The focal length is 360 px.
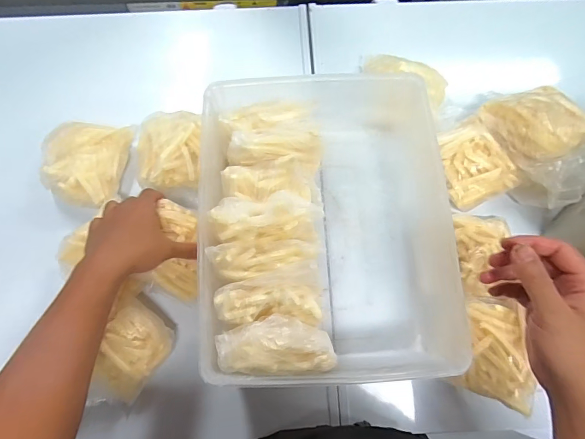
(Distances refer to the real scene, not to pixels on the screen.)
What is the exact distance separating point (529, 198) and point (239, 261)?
1.413 feet

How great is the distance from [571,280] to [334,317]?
10.85 inches

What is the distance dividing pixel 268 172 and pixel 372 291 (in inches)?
8.76

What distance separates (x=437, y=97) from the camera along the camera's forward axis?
0.554 m

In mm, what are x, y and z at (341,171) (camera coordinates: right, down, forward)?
(76, -74, 552)

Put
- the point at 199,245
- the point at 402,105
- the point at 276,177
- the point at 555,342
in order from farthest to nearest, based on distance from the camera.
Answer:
1. the point at 402,105
2. the point at 276,177
3. the point at 199,245
4. the point at 555,342

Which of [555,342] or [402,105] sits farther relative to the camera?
[402,105]

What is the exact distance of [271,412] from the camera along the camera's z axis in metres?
0.472

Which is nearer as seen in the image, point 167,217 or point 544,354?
point 544,354

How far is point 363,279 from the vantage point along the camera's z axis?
50.8 cm

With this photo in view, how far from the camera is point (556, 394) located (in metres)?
0.301

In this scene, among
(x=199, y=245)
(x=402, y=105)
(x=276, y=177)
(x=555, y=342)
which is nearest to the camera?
(x=555, y=342)

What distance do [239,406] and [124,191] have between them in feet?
1.143

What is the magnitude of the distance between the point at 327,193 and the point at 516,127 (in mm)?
273

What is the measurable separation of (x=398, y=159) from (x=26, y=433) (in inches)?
20.52

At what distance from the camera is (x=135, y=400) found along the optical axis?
45.9 cm

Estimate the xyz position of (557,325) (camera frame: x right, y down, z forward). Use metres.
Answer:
(0.204, 0.082, 0.281)

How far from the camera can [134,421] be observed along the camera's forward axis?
1.505ft

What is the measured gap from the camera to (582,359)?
275 millimetres

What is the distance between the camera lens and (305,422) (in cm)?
46.8

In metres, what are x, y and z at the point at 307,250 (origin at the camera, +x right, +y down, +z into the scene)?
(0.017, 0.035, 0.409)

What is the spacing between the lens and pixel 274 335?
375 mm

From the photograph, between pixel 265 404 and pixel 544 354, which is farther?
pixel 265 404
